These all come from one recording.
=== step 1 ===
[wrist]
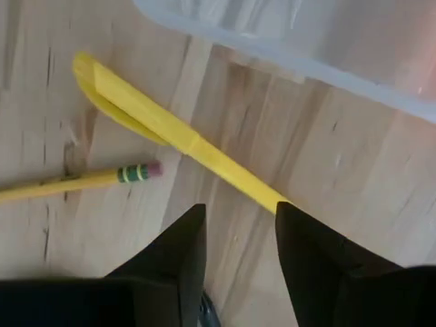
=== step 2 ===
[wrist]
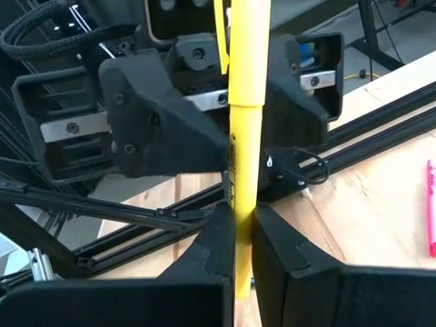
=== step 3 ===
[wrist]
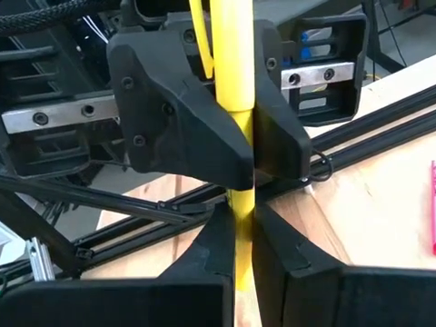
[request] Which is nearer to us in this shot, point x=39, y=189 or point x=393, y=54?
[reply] When point x=39, y=189 and point x=393, y=54 are compared by distance to the camera, the closer is point x=39, y=189.
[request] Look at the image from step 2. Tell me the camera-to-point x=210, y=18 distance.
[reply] Point x=210, y=18 has a depth from the camera of 6.6 inches.
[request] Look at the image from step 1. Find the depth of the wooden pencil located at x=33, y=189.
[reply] From where the picture was taken, the wooden pencil located at x=33, y=189 is about 5.6 inches away.
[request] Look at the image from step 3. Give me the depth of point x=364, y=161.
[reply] Relative to the camera, point x=364, y=161 sits at a depth of 16.8 inches.
